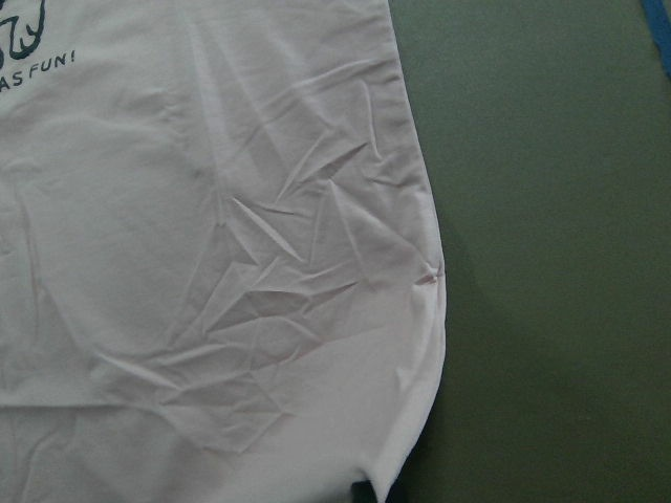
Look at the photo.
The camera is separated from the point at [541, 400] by 23.3cm.
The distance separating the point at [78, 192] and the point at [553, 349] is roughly 27.7cm.
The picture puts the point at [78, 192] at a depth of 28.8cm.
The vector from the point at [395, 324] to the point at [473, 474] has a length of 8.1cm.
